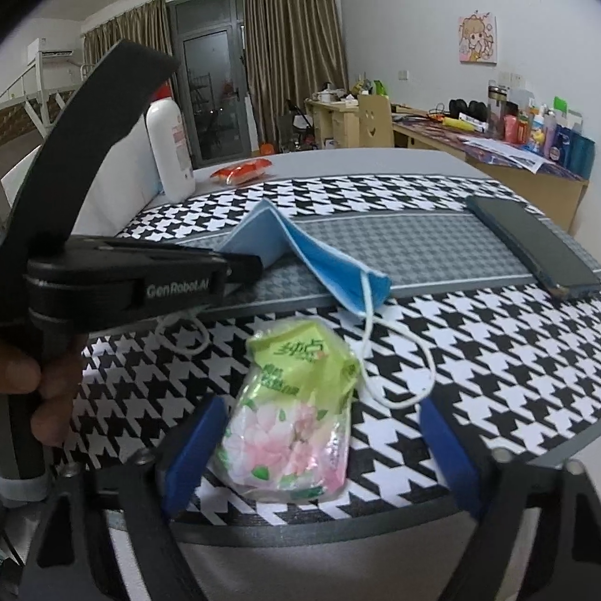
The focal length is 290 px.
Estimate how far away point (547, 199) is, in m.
0.605
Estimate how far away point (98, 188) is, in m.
0.228
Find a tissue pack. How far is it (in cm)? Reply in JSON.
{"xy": [292, 417], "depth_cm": 10.2}
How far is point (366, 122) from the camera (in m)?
0.973
